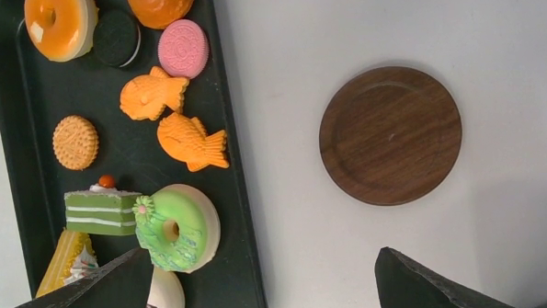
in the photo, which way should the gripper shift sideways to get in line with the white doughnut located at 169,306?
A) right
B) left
B
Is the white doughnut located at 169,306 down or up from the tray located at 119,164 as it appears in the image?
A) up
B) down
B
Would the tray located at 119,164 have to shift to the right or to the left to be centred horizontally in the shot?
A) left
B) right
B
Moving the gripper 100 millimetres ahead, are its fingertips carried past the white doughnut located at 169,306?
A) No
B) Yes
B
